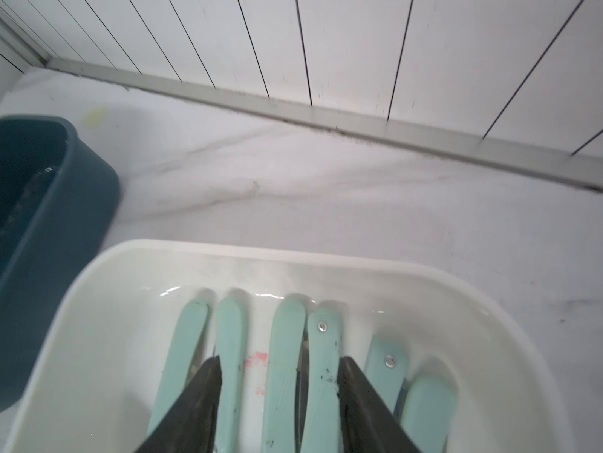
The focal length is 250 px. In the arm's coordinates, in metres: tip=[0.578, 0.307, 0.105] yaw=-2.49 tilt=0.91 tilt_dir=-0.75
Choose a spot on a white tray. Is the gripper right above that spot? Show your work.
White tray: pixel (278, 254)
Spot straight below the gripper: (304, 364)
Gap right in the picture ≈ -0.006 m
Gap up in the picture ≈ 0.051 m
Picture right, in the arm's axes = (cos(yaw), sin(yaw)) = (cos(-2.49), sin(-2.49)) = (-0.795, -0.606)
Picture up, in the arm's axes = (-sin(yaw), cos(yaw)) = (0.606, -0.795)
Move = gap right × picture right + gap up × picture up = -0.006 × (-0.795, -0.606) + 0.051 × (0.606, -0.795) = (0.036, -0.037) m
Goal = tip + move = (0.578, 0.307) + (0.036, -0.037) = (0.614, 0.270) m
Distance to move = √(0.036² + (-0.037)²) = 0.052 m
Lined up (within 0.02 m)? 0.052 ≥ 0.02, so no
